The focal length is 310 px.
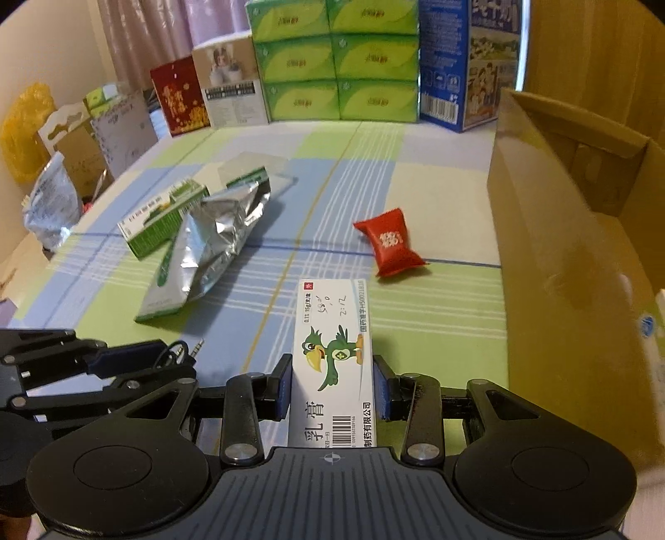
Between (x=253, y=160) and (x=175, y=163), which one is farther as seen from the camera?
(x=175, y=163)

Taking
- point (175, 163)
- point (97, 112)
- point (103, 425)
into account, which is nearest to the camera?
point (103, 425)

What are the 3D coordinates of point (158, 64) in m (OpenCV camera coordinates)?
(-0.947, -1.232, 1.182)

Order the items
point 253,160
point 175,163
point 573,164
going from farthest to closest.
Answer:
point 175,163
point 253,160
point 573,164

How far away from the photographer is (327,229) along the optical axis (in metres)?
0.305

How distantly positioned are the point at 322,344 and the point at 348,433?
4.1 centimetres

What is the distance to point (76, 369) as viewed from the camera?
0.423 feet

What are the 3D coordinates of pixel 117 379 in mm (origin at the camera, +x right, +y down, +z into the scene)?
(-108, 46, 127)

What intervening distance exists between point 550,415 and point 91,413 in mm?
165

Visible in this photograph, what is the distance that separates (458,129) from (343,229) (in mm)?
302

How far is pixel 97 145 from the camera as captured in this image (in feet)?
2.627

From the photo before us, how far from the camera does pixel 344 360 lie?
13.1cm

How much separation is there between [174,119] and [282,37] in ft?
0.941

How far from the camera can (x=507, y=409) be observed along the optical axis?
0.073m

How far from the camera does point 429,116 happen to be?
454 millimetres

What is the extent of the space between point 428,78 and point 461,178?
21.3 centimetres

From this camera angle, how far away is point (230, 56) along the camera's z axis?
0.408 metres

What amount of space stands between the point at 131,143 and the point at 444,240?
1.289m

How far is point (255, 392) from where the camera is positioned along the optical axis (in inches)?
3.77

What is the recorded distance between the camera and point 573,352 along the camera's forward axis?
103 millimetres

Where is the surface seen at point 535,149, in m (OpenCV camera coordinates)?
(0.134, -0.091, 0.158)

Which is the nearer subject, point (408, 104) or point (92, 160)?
point (408, 104)
